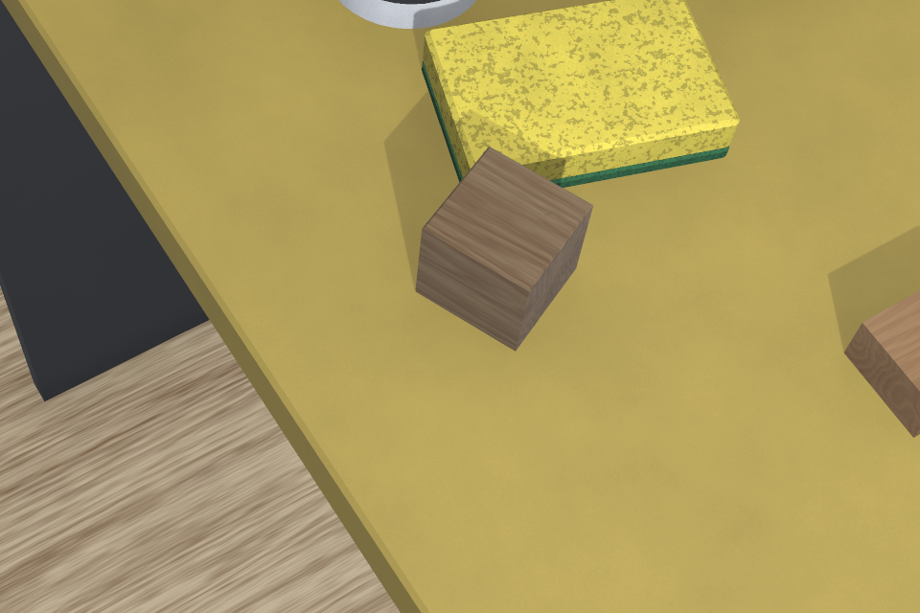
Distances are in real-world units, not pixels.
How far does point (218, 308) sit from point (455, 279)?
9.1cm

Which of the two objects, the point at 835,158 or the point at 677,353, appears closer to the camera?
the point at 677,353

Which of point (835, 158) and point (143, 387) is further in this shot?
point (143, 387)

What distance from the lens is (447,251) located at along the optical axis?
0.527 metres

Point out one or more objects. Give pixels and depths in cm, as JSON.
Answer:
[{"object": "cube", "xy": [501, 247], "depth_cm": 52.3}]

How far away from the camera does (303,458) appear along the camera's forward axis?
0.550 m

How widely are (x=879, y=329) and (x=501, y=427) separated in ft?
0.459

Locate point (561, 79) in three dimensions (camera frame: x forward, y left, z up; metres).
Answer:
(0.588, -0.039, 0.088)

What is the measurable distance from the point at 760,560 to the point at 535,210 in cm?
14.3

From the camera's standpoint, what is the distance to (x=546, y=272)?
0.525 m

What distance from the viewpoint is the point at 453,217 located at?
0.528 m

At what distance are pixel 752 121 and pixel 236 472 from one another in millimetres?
726

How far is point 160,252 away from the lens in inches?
46.71

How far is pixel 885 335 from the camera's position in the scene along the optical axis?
0.542 metres

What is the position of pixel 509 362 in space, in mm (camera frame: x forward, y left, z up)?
(550, -18, -20)

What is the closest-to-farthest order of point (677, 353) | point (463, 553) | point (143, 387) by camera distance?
point (463, 553)
point (677, 353)
point (143, 387)

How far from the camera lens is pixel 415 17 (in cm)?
62.1

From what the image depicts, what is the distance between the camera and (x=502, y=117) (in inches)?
22.71
